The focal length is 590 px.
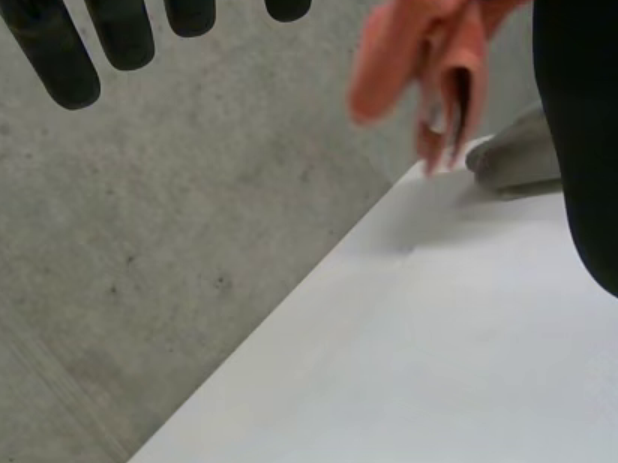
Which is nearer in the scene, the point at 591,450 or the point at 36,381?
the point at 591,450

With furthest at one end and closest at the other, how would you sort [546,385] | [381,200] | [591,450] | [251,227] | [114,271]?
1. [381,200]
2. [251,227]
3. [114,271]
4. [546,385]
5. [591,450]

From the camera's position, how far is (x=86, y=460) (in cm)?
60.0

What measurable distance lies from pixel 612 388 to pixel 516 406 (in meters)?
0.059

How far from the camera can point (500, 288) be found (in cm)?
51.2

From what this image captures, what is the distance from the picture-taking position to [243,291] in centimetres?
74.4

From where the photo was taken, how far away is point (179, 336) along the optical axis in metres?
0.682

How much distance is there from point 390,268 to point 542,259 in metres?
0.193

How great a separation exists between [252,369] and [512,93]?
0.850 metres

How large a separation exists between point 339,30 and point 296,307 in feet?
1.470

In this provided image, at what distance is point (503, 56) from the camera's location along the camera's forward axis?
119.7cm

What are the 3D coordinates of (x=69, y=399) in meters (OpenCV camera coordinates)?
(-0.245, 0.172, 0.597)

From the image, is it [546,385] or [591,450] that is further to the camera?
[546,385]

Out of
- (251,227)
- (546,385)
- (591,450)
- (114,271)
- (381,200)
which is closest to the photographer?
(591,450)

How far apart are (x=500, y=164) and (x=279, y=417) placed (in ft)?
1.182

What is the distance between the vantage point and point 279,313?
74.3 centimetres

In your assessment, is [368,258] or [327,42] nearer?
[368,258]

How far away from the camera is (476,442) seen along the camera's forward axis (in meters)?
0.375

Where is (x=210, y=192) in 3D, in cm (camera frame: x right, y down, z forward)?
(-12.2, -4.9, 73.1)

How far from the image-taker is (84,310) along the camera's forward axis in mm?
618

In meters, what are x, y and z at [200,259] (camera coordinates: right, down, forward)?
(-0.132, 0.034, 0.711)

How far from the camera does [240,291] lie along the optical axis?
0.741 metres

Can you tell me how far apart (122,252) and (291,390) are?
24.8 centimetres
